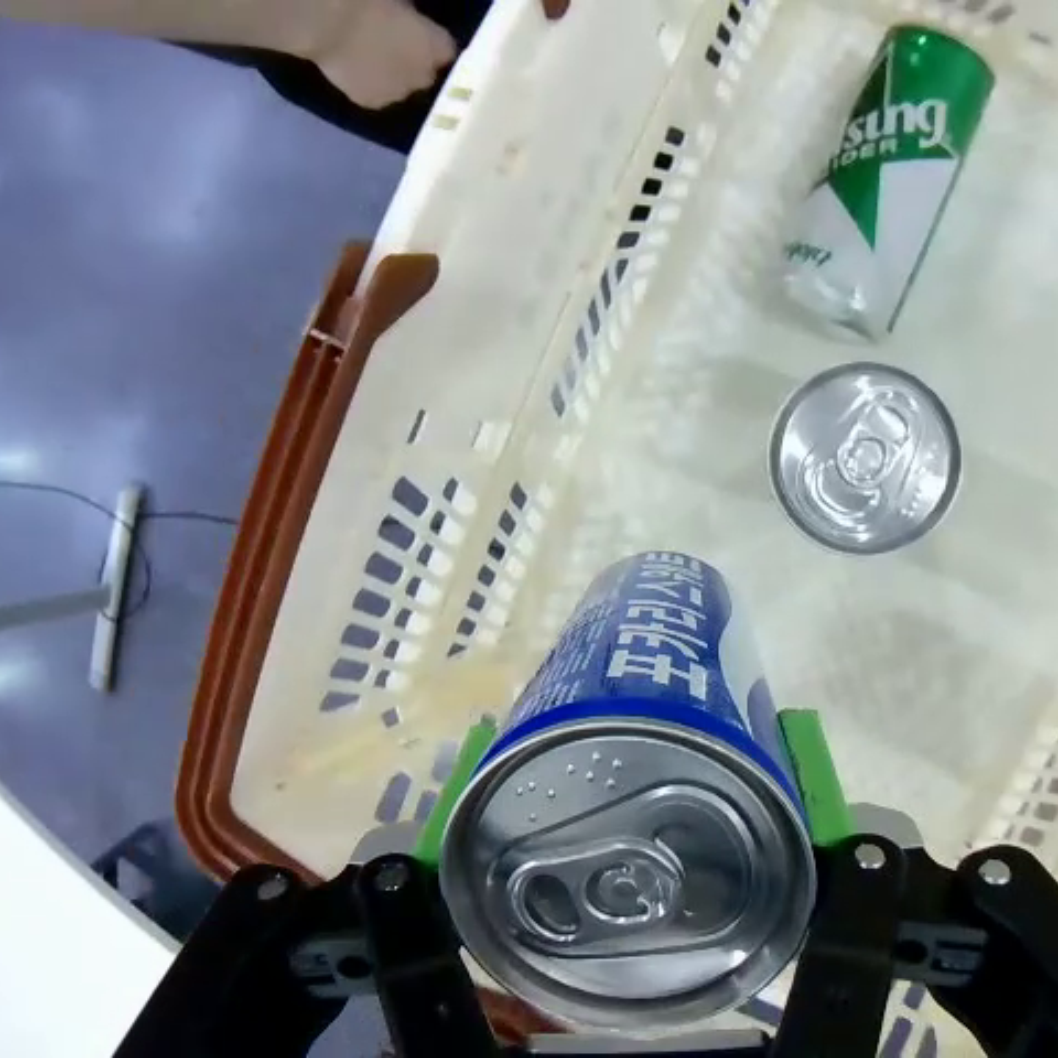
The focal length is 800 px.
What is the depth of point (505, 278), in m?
0.208
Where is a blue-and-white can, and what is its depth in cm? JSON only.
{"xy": [635, 728], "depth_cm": 10.0}
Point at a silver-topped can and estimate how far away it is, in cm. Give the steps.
Location: (867, 457)
Edge pixels: (865, 364), (865, 554)
Span in pixels = 554 - 364 = 190 px
True span ≈ 5.0 cm
Distance = focal length * true span / span in pixels = 800 * 5.0 / 190 = 21.1 cm
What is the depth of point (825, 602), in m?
0.336
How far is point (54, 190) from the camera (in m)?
1.534
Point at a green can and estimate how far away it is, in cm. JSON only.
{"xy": [889, 148], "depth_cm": 26.6}
